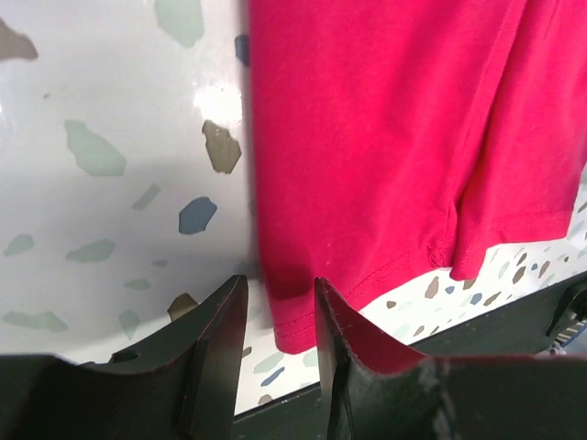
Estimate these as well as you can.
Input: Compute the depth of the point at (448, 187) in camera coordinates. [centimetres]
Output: 17.1 cm.
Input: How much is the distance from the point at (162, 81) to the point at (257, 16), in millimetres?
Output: 32 mm.
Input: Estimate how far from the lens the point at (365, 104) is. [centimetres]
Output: 13.0 cm.
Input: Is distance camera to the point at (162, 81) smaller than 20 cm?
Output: Yes.
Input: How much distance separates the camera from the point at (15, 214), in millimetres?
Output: 99 mm.
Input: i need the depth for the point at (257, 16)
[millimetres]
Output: 99 mm.
